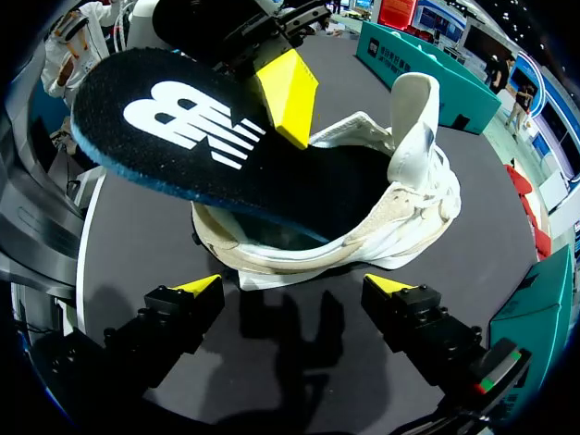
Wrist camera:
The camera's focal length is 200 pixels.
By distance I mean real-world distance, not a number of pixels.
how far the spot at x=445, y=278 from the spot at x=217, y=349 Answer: Approx. 27.3 centimetres
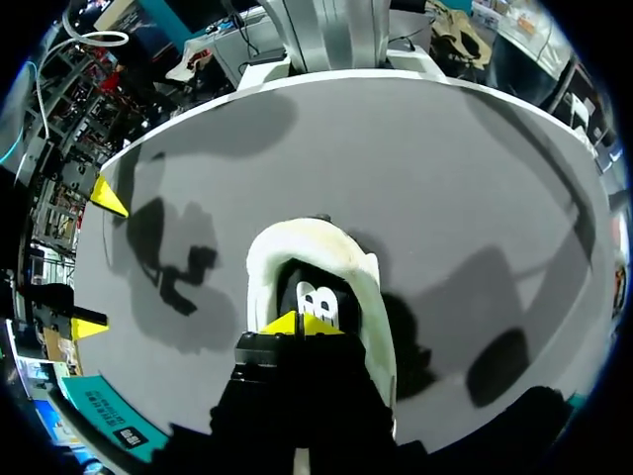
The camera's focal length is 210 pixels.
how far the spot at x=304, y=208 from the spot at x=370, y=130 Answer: Approx. 12.8 centimetres
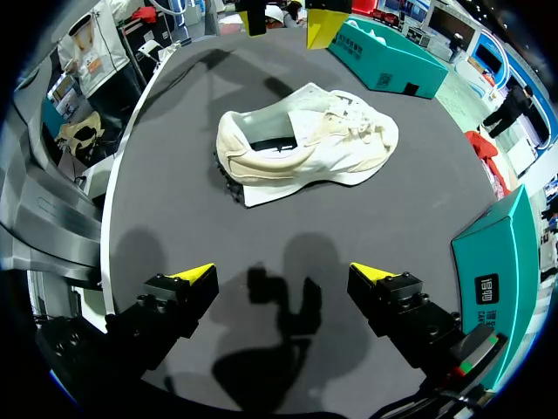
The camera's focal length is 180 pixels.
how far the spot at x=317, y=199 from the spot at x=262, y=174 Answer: Approx. 9.7 centimetres
